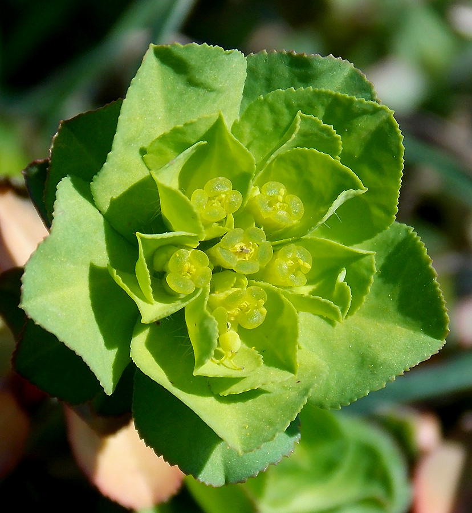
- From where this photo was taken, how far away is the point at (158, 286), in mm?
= 54
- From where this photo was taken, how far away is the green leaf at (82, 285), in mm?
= 50
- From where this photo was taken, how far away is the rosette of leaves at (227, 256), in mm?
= 53
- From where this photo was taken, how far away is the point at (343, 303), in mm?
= 54
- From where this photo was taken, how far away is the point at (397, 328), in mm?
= 56
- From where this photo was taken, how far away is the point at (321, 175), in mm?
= 54
